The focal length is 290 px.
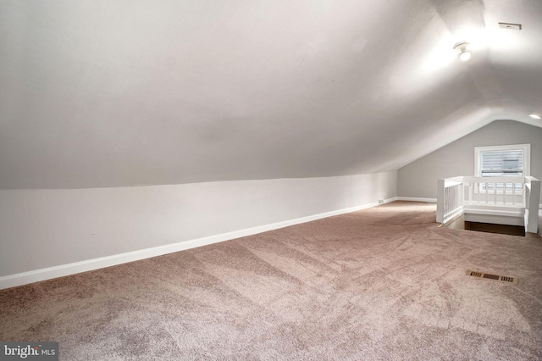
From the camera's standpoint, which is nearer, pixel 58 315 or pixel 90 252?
pixel 58 315

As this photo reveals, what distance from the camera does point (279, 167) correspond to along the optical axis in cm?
432

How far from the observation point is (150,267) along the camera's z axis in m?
2.94

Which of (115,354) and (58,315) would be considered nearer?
(115,354)

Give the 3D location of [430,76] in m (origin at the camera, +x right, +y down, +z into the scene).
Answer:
(2.06, -1.34, 3.69)

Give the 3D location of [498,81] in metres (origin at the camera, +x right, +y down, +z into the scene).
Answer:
(3.36, -1.46, 4.23)

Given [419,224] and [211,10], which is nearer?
[211,10]

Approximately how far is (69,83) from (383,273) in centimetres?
288

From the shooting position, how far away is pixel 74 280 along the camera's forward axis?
103 inches

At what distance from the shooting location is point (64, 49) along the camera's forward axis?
5.03 ft

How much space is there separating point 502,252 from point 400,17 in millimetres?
2919

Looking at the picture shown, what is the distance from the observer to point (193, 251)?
3.51 m

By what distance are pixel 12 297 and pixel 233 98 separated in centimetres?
238

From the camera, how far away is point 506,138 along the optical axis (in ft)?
24.0

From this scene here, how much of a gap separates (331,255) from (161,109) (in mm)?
2368

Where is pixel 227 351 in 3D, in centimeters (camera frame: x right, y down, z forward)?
(-24, 92, 154)

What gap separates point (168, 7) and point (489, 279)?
10.6 ft

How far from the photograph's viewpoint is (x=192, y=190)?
12.2ft

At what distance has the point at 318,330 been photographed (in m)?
1.73

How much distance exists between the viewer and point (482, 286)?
2.38 metres

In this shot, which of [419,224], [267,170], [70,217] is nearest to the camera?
[70,217]

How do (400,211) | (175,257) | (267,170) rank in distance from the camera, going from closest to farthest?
(175,257), (267,170), (400,211)

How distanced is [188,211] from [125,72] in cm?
216
